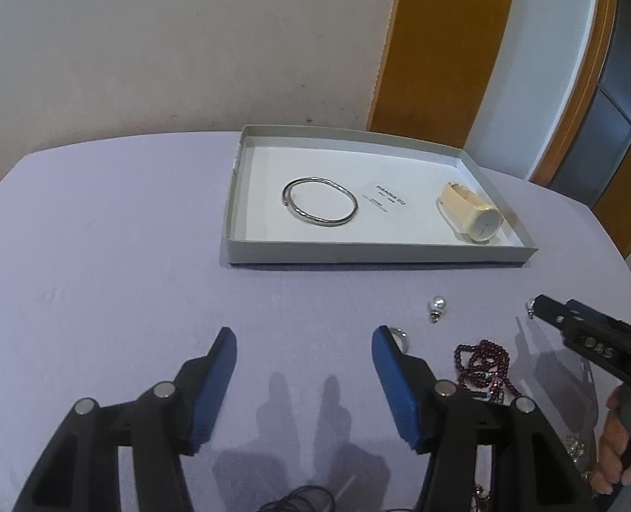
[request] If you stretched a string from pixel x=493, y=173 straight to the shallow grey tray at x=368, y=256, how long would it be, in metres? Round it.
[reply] 0.34 metres
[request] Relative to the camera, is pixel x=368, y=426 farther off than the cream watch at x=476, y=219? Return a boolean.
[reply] false
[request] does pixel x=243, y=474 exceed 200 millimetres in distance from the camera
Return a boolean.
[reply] false
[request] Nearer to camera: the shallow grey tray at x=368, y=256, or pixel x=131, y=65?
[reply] the shallow grey tray at x=368, y=256
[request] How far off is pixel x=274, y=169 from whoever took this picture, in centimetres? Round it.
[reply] 29 centimetres
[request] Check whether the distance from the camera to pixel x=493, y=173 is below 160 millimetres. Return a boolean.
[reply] false
